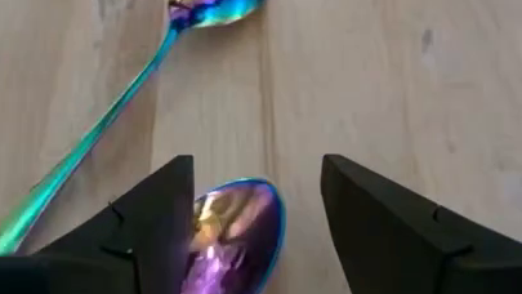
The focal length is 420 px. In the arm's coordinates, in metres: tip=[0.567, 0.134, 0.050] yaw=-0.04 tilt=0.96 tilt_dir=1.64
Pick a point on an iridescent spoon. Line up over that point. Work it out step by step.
Iridescent spoon: pixel (235, 240)
Spot straight below the gripper: (267, 217)
Error right in the image ≈ -0.008 m
Error up in the image ≈ -0.013 m
Image right, in the arm's axes = (cos(yaw), sin(yaw)) = (cos(-0.04), sin(-0.04)) = (0.999, -0.040)
Image up, in the arm's axes = (-sin(yaw), cos(yaw)) = (0.040, 0.999)
Move = error right · image right + error up · image up = -0.008 · (0.999, -0.040) + (-0.013) · (0.040, 0.999) = (-0.009, -0.013) m
Target = tip + move = (0.567, 0.134) + (-0.009, -0.013) = (0.558, 0.121) m
Distance to move = √((-0.009)² + (-0.013)²) = 0.016 m
Lined up before moving (within 0.02 m)? 0.016 < 0.02, so yes
